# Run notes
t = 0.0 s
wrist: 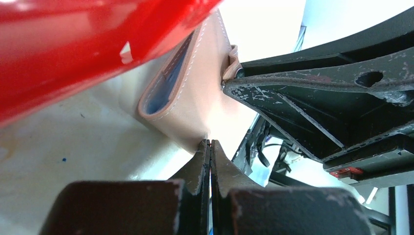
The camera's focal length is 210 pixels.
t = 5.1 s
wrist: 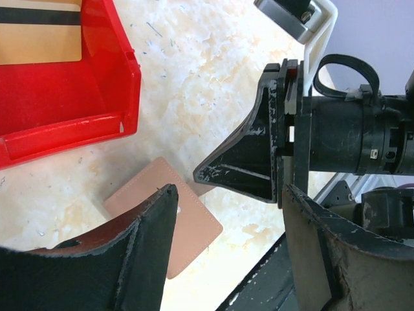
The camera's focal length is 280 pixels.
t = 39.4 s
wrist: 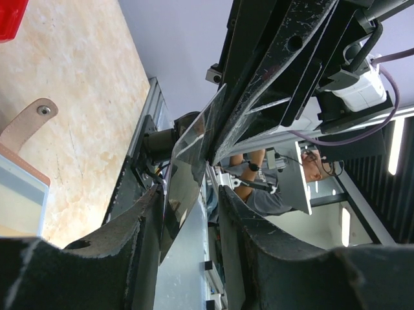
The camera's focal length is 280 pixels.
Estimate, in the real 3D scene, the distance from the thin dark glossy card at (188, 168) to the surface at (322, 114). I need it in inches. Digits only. 18.0
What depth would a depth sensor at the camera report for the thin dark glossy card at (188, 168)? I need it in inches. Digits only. 5.3
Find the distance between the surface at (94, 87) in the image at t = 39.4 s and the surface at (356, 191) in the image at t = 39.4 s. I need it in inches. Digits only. 202.2
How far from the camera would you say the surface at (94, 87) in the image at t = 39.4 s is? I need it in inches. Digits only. 15.9
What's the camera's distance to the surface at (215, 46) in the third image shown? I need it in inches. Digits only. 29.8
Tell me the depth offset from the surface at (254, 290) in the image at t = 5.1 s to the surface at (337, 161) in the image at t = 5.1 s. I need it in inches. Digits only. -6.8
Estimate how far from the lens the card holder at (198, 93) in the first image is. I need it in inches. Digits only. 4.7
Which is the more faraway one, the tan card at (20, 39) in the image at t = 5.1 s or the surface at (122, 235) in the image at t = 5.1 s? tan card at (20, 39) in the image at t = 5.1 s
